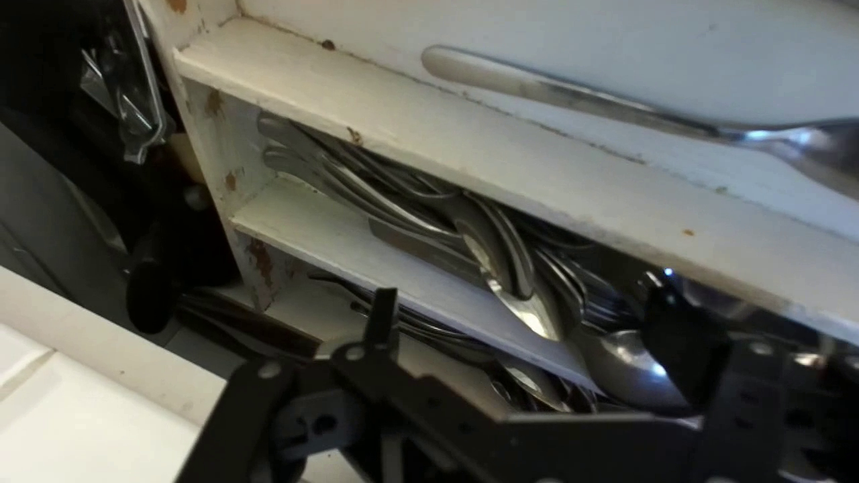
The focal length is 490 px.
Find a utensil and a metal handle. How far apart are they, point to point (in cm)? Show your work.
Utensil: at (815, 145), depth ≈ 14.0 cm
Metal handle: at (458, 66), depth ≈ 16.7 cm
Difference in the image plane ≈ 10.5 cm
Depth difference = 16.7 - 14.0 = 2.7 cm
Straight-line distance = sqrt(difference in the image plane^2 + depth difference^2) = sqrt(10.5^2 + 2.7^2) = 10.8 cm
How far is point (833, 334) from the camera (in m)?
0.140
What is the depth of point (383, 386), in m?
0.098
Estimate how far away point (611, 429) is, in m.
0.093
